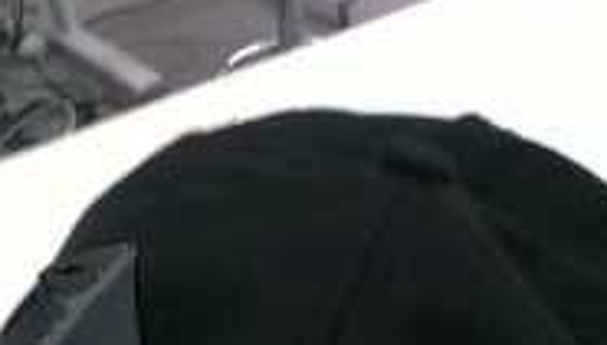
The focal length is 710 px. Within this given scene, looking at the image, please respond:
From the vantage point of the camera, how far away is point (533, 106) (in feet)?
1.227

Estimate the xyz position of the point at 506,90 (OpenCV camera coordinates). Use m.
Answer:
(0.110, -0.044, 0.389)

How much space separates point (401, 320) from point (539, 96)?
10.47 inches

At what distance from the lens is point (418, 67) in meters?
0.415

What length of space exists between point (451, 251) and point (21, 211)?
0.780ft

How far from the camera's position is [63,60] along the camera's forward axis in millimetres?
1783

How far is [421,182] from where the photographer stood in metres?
0.180

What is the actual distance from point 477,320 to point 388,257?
0.025 metres

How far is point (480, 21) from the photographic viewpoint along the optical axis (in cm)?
45.8

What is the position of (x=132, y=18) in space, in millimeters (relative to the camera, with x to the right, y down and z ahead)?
(-453, -405, 1973)

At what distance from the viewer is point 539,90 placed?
1.270 feet

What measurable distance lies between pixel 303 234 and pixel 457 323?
0.137 ft

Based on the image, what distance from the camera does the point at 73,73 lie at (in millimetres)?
1731

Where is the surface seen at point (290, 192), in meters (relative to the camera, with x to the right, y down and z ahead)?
(-0.003, 0.005, 0.184)

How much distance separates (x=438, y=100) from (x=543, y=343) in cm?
25.4

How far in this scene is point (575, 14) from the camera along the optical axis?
457 mm

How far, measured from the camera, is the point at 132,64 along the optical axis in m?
1.637

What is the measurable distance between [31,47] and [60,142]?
1535mm
